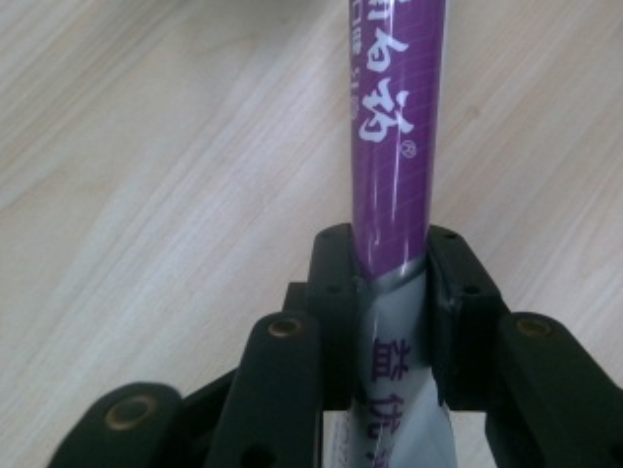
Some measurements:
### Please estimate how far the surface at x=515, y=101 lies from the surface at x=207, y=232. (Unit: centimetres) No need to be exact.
roughly 14 centimetres

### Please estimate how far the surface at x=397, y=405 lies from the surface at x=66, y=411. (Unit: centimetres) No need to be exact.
roughly 14 centimetres

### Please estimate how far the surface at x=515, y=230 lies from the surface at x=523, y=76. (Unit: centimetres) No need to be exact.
roughly 7 centimetres

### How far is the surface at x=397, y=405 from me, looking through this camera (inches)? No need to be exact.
Somewhere near 3 inches.

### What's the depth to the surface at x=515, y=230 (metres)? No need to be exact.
I'd estimate 0.17 metres.

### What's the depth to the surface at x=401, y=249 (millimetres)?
It's about 87 millimetres away.

